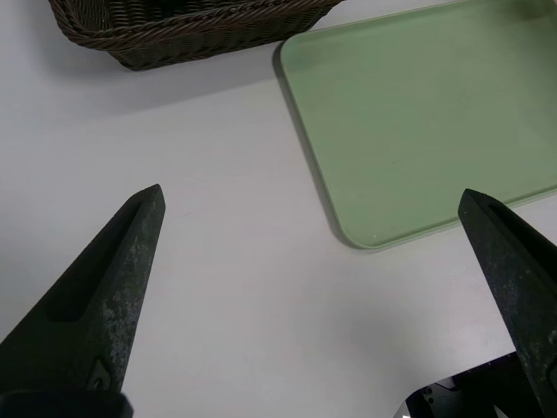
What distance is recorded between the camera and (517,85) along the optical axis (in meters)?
0.493

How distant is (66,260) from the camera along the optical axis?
0.393m

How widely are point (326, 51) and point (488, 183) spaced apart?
24.6cm

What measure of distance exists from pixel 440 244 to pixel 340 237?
11.2 cm

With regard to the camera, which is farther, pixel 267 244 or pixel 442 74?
pixel 442 74

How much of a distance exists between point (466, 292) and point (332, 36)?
337 mm

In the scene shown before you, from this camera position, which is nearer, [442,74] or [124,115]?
[124,115]

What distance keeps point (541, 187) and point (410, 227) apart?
0.171 m

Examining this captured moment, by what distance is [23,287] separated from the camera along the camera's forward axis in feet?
1.250

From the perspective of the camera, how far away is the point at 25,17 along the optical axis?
0.468m

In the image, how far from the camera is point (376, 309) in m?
0.401

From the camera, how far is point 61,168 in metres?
0.418

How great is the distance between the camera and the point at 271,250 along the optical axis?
41.1 cm

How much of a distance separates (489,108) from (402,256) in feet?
0.730

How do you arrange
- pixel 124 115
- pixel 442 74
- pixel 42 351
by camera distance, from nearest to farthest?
pixel 42 351, pixel 124 115, pixel 442 74

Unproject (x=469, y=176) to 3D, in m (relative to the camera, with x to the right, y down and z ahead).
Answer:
(0.218, -0.037, 0.452)

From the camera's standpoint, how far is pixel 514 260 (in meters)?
0.094

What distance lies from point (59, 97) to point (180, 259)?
0.231 meters

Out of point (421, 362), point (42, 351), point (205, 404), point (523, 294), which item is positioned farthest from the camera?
point (421, 362)

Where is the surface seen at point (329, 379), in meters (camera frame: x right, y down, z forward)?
(0.049, 0.164, 0.378)

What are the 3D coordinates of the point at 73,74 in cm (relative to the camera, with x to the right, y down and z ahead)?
(-23.3, -15.3, 45.2)

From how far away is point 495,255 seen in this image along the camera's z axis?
10.3 centimetres
